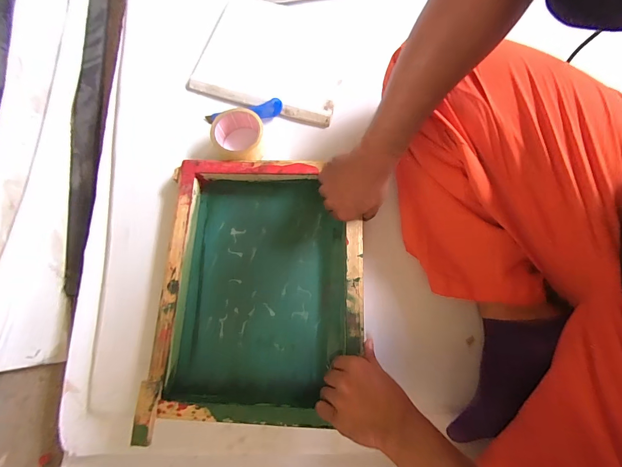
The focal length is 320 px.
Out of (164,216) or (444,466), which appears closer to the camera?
(444,466)

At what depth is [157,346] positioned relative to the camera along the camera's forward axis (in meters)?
0.462

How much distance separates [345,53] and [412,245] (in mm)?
476

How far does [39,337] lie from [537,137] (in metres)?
0.835

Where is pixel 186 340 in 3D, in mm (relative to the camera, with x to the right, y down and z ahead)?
(-192, 165, 496)

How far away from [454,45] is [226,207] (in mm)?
403

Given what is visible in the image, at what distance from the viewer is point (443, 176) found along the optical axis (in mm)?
447

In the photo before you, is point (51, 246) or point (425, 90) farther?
point (51, 246)

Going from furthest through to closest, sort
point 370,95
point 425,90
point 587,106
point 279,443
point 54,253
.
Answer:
1. point 370,95
2. point 54,253
3. point 279,443
4. point 587,106
5. point 425,90

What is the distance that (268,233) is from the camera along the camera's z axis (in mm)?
549

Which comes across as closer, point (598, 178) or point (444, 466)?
point (444, 466)

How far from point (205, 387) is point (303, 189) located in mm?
346

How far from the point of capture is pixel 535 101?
1.291 ft

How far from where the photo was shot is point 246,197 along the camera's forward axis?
1.849ft

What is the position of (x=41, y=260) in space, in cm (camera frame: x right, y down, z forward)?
(-50.4, 5.1, 60.2)

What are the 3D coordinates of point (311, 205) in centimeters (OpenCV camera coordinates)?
(0.0, -4.7, 54.7)

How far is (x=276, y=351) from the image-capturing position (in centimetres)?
49.7

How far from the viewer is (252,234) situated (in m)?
0.549

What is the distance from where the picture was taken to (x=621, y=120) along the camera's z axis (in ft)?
1.256

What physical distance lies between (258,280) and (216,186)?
18.3cm

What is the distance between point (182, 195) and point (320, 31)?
0.468m

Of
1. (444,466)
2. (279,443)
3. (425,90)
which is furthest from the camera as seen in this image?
(279,443)

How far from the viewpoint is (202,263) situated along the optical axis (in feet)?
1.752
